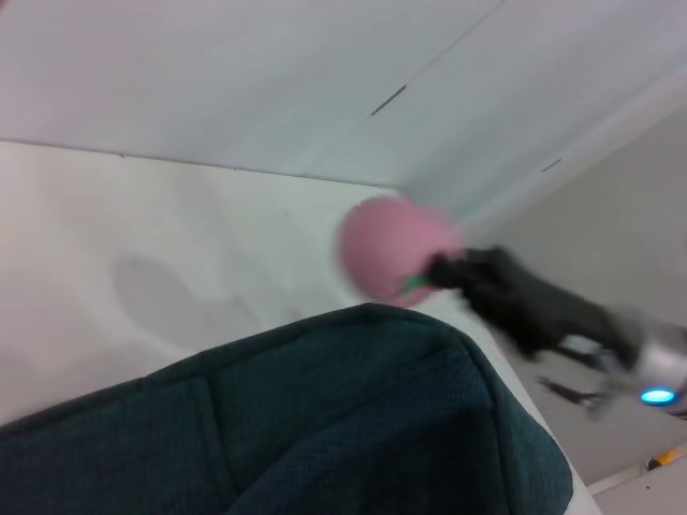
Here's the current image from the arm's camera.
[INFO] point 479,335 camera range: 89.7 centimetres.
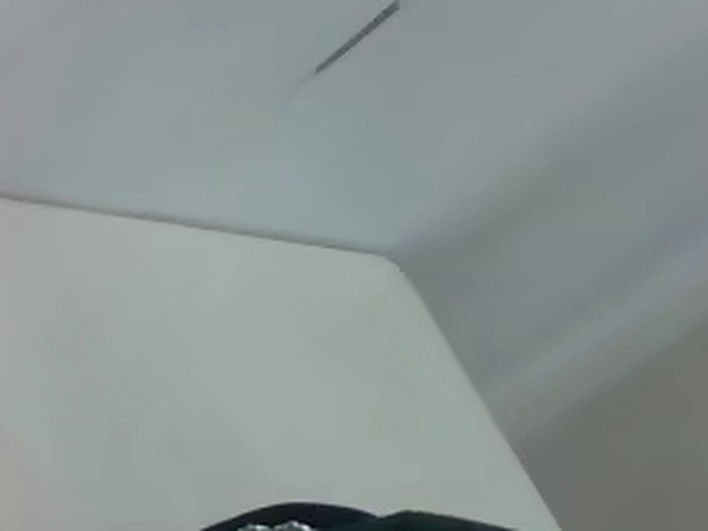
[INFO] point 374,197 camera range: 80.4 centimetres.
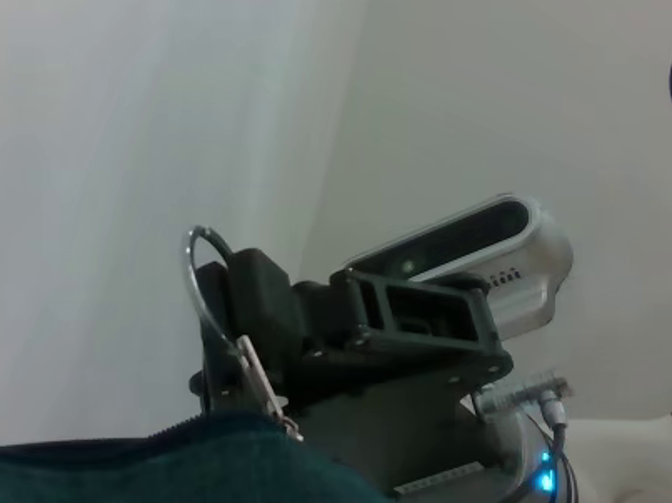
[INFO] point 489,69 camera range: 148.2 centimetres.
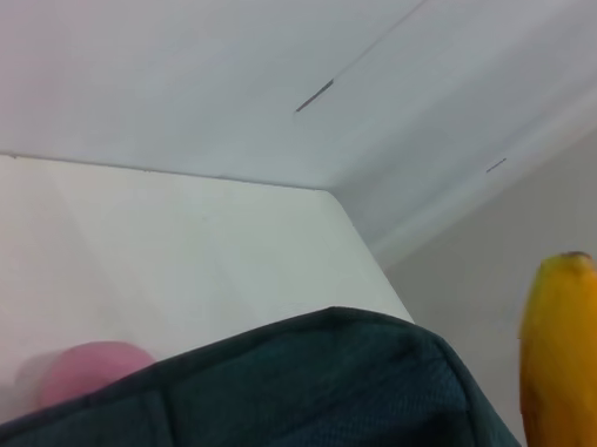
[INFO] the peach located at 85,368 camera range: 38.9 centimetres.
